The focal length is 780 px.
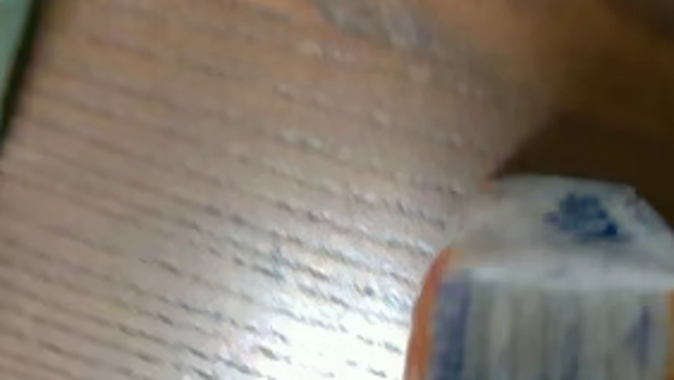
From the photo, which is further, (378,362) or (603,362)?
(378,362)

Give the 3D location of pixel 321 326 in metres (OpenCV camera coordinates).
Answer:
(-0.002, 0.021, 0.122)

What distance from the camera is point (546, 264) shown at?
2.59 inches

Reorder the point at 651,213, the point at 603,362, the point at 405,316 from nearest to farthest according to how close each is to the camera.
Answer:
1. the point at 603,362
2. the point at 651,213
3. the point at 405,316

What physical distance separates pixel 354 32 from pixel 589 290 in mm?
63

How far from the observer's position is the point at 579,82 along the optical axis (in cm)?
10.6

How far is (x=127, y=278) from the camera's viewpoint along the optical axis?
0.429 ft

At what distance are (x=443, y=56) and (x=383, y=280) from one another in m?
0.03

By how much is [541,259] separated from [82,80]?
85mm

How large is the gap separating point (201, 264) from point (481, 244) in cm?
6.4

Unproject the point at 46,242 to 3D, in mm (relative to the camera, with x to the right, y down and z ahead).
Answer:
(-45, 9, 134)

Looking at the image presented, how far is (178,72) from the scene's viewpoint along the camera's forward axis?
12.3 cm

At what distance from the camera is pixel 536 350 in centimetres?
6.3

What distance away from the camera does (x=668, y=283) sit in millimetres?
62

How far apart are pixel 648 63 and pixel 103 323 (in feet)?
0.31

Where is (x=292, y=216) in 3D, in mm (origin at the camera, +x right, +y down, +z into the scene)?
(-6, 4, 121)

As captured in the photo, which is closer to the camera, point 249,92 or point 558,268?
point 558,268

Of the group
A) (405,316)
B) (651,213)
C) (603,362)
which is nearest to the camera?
(603,362)

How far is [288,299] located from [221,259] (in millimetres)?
12

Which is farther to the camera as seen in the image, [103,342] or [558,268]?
[103,342]

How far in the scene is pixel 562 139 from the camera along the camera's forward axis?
0.354ft

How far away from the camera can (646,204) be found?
0.10 m

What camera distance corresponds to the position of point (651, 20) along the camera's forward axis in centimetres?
10.3
